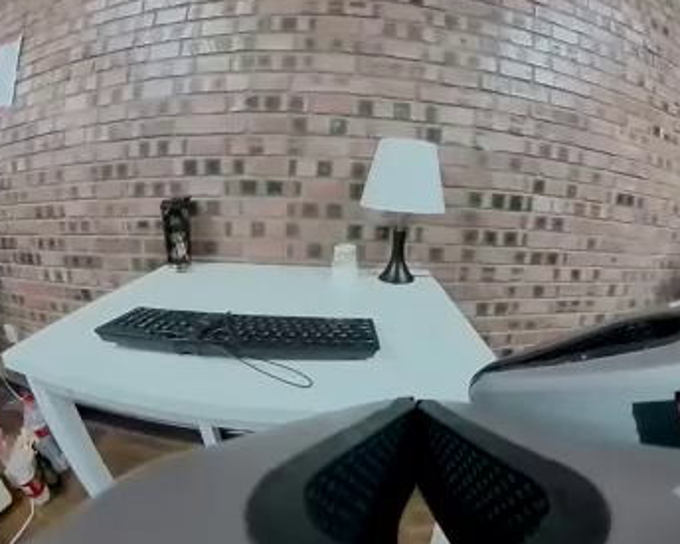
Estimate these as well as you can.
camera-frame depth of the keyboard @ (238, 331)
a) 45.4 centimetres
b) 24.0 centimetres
a) 45.4 centimetres

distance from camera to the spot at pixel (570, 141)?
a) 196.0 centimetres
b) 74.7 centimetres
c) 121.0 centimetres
b) 74.7 centimetres

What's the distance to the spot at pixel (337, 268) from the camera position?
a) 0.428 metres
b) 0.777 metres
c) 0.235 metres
b) 0.777 metres

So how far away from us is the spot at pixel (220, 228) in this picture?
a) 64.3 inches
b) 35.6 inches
b) 35.6 inches

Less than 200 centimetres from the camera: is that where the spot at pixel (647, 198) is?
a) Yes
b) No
a) Yes

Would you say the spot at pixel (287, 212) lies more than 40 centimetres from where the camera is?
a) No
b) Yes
b) Yes

